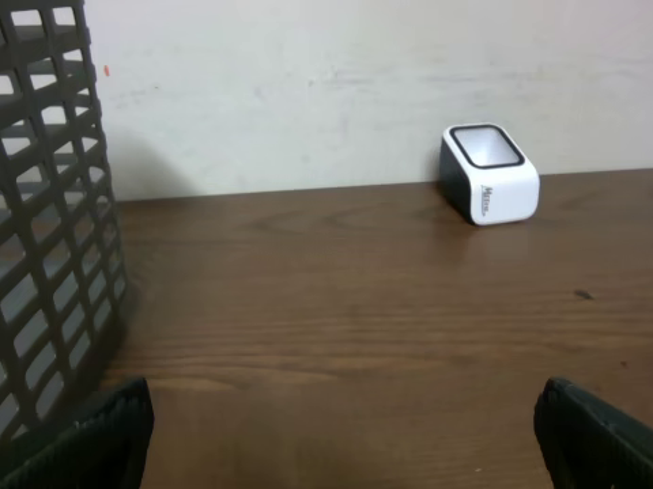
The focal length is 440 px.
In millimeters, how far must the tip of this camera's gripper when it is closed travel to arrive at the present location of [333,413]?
212

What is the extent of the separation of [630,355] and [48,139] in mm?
417

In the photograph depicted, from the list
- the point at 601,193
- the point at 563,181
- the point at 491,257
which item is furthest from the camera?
the point at 563,181

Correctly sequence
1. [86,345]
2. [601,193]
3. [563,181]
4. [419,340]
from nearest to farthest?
[86,345], [419,340], [601,193], [563,181]

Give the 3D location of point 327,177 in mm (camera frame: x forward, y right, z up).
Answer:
(619, 2, 94)

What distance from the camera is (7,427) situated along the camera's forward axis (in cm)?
21.5

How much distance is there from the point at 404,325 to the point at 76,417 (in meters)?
0.313

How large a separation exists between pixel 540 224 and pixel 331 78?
0.311 meters

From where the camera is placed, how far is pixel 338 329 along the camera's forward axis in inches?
14.36

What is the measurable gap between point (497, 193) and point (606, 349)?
0.215 metres

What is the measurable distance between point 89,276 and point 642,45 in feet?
2.267

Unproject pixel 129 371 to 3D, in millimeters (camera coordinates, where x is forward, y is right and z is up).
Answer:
(332, -146, -95)

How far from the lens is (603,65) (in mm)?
571

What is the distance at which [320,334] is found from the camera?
0.360 m

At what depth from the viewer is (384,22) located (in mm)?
527

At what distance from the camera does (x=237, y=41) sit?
1.729 feet

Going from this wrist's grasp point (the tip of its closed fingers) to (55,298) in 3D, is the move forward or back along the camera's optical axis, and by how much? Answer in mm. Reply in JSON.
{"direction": "forward", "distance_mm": 157}

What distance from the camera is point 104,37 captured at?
1.687ft

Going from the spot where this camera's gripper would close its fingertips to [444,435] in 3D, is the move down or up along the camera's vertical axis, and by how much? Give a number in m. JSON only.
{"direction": "down", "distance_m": 0.087}

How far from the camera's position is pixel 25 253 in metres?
0.222

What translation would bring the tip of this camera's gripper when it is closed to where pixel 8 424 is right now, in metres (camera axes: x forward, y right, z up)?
(0.121, -0.155, -0.053)

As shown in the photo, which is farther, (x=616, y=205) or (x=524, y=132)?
(x=524, y=132)

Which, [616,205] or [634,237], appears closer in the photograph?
[634,237]

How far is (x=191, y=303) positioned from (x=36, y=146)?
20.2cm

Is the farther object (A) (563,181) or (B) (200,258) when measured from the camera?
(A) (563,181)

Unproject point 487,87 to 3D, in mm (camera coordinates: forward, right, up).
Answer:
(574, 213, 207)

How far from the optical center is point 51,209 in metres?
0.249
